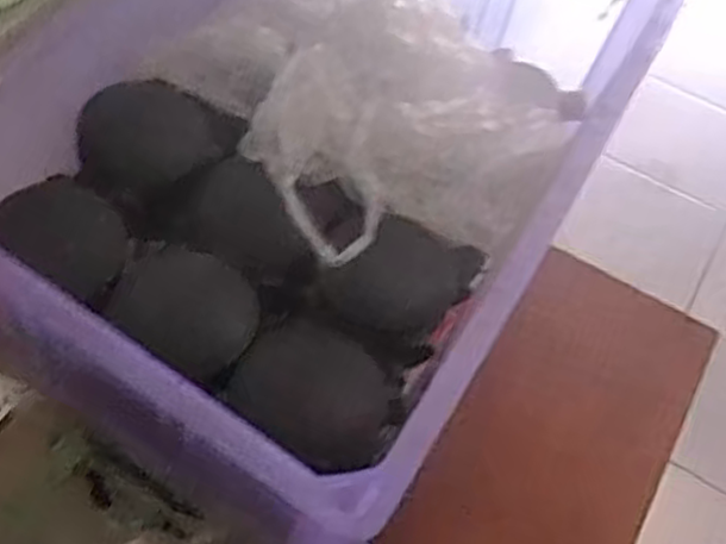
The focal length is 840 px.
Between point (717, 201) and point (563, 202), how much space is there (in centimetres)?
150.9

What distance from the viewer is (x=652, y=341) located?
801 mm

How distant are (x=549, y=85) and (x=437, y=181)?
15.2cm

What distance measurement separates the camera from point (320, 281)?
51.3 cm

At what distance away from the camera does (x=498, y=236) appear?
20.97 inches

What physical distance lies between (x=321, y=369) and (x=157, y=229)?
137 mm

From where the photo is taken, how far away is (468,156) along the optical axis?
53.0 centimetres

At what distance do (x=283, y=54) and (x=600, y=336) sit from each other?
1.362ft

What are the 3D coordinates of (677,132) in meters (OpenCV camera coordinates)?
(0.664, -0.300, 1.875)

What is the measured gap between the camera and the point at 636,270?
168.2 cm

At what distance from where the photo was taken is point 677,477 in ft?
4.764

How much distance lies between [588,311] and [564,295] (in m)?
0.025

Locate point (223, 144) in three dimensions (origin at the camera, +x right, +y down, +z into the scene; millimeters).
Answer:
(-97, -88, 568)

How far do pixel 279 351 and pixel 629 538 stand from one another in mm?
455

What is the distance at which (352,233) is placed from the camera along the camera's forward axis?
20.88 inches

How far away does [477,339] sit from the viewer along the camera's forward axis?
0.405 m

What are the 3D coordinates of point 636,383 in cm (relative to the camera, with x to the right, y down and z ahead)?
(24.6, 10.1, 80.6)

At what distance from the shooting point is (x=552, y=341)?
0.807 meters
